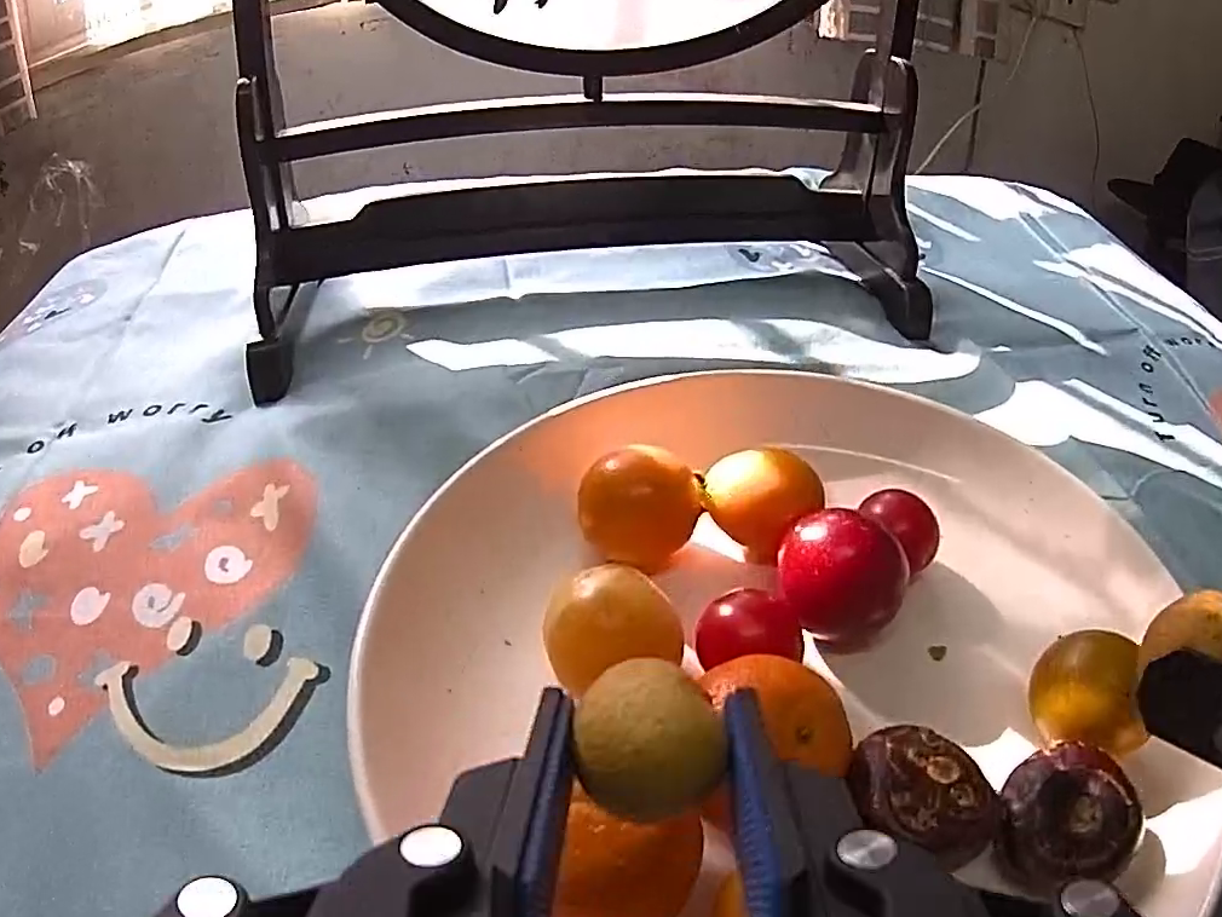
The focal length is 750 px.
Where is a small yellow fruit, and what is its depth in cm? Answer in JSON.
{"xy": [647, 736], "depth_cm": 10.8}
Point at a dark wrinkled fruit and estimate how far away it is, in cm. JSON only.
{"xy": [917, 785], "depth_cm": 16.1}
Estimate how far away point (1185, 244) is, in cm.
84.0
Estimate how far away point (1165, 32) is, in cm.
86.1
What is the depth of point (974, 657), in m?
0.220
